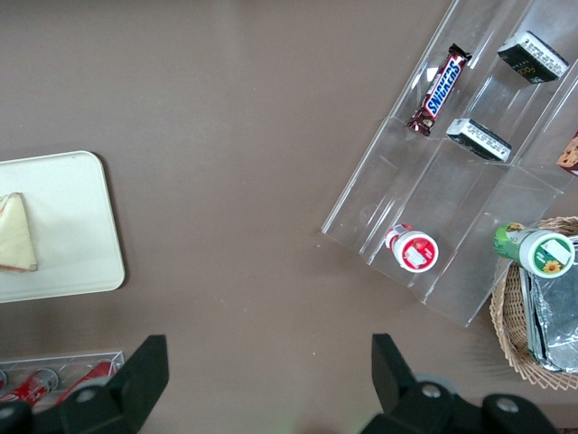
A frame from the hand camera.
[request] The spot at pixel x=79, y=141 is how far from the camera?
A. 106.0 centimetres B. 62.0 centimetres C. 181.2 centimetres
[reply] B. 62.0 centimetres
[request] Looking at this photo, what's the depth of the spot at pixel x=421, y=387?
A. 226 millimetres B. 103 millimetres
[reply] B. 103 millimetres
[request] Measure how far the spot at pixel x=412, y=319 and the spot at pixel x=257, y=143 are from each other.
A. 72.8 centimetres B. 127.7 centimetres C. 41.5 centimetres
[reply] C. 41.5 centimetres
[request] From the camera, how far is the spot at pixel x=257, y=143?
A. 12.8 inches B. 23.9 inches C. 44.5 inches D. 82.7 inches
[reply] B. 23.9 inches
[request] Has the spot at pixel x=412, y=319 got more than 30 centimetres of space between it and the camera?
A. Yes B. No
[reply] A. Yes
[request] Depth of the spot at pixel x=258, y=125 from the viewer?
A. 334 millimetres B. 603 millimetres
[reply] B. 603 millimetres
